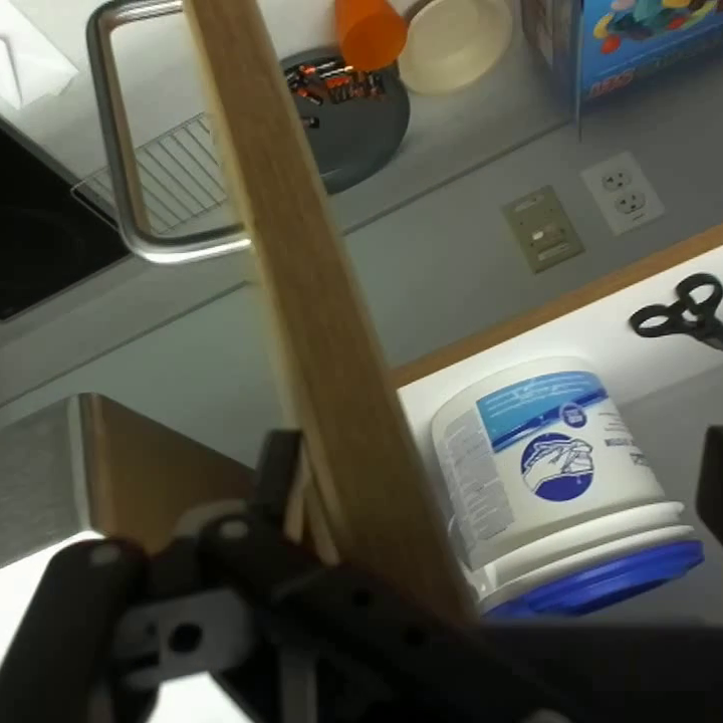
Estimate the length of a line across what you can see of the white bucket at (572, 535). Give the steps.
True size ≈ 19.5 cm
Opposite edges: (506, 369), (602, 606)
Apparent size = sqrt((602 - 506)^2 + (606 - 369)^2) = 256 px
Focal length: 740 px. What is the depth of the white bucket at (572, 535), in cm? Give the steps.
Depth = focal length * true size / apparent size = 740 * 19.5 / 256 = 56.4 cm
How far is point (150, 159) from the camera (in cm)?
93.9
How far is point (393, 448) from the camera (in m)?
0.15
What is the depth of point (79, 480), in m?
0.35
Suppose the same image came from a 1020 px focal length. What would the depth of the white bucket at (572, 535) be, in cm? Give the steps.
Depth = focal length * true size / apparent size = 1020 * 19.5 / 256 = 77.7 cm
